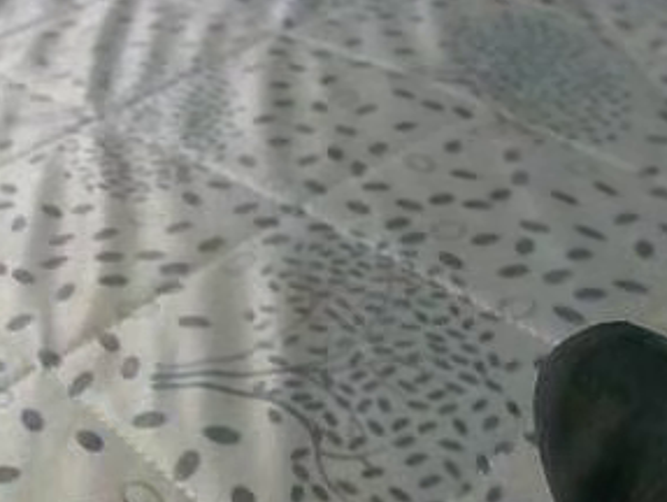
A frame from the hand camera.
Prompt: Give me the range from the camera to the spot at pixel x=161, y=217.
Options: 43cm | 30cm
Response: 30cm

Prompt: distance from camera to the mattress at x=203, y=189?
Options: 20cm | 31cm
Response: 31cm

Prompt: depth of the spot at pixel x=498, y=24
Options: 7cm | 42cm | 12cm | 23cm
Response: 42cm

